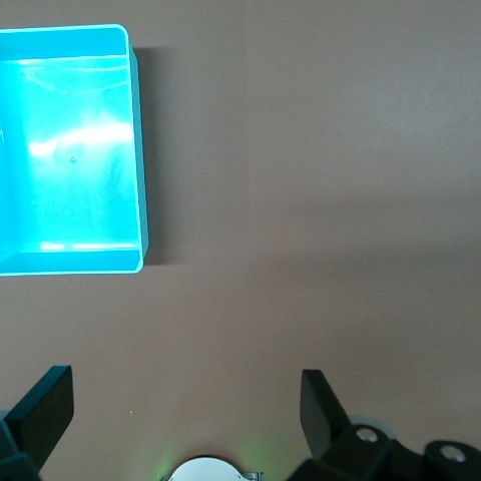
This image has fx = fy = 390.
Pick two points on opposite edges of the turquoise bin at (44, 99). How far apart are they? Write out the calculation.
True size: about 32.4 cm
Edge pixels: (37, 28), (52, 273)
Apparent size = sqrt((52 - 37)^2 + (273 - 28)^2) = 245 px
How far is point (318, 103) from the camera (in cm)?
59.0
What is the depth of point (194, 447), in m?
0.718
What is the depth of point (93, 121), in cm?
60.2
